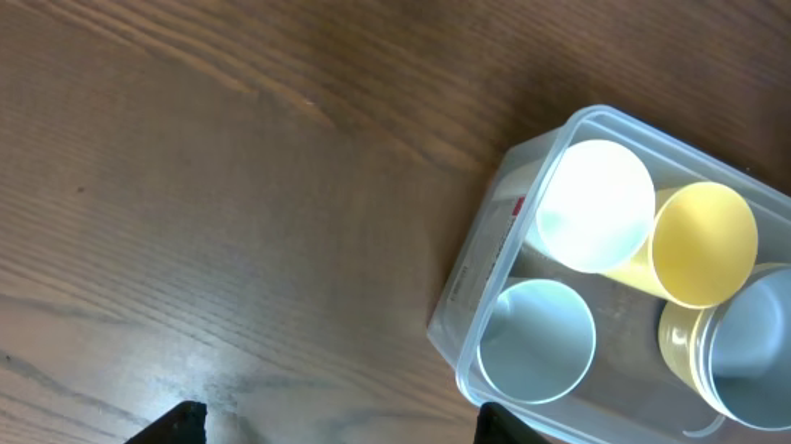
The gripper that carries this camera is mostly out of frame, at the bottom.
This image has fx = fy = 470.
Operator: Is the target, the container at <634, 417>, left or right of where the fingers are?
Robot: Confirmed: right.
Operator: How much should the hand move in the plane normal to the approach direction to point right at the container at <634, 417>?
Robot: Go 25.7 cm to the right and 22.1 cm down.
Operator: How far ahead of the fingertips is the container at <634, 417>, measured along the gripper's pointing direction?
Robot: Close to 22.7 cm.
